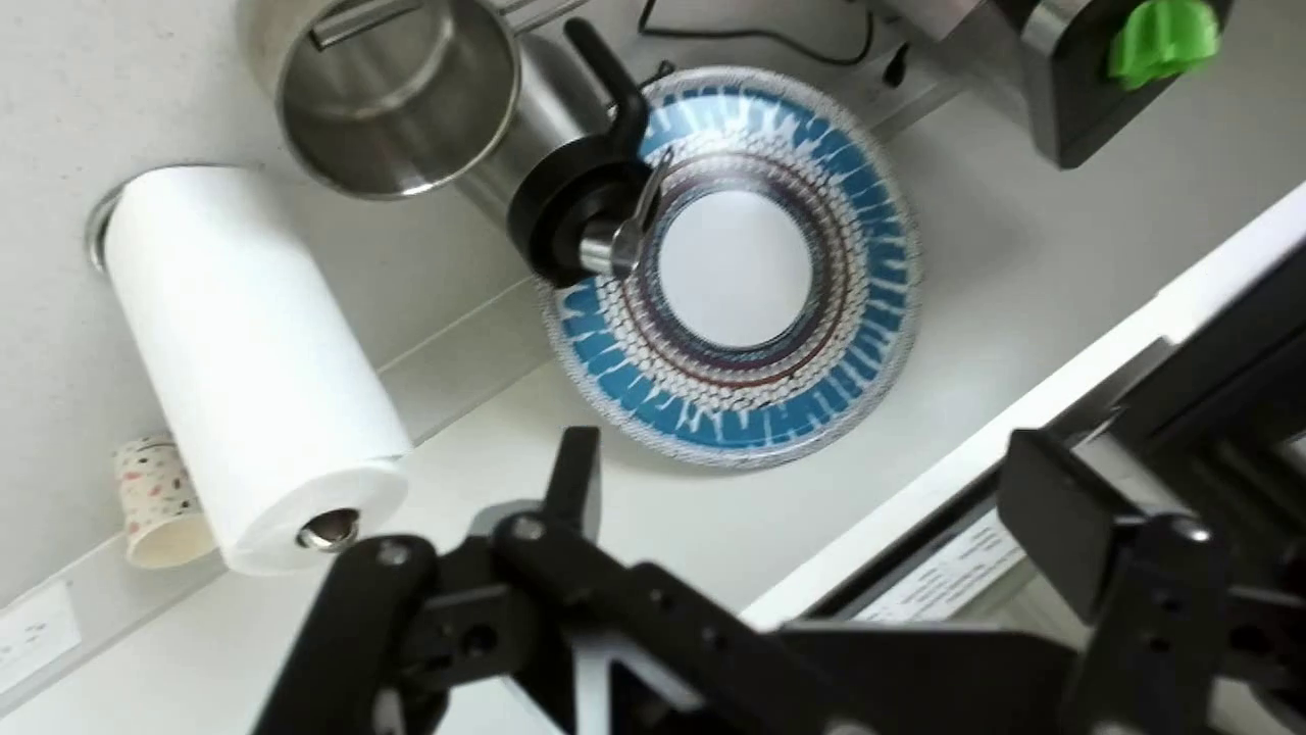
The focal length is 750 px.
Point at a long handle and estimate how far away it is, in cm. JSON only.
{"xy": [628, 129], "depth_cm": 57.2}
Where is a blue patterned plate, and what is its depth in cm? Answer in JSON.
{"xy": [732, 353], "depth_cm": 79.6}
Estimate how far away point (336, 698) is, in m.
0.081
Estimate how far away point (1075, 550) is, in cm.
13.2
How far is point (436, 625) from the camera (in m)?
0.108
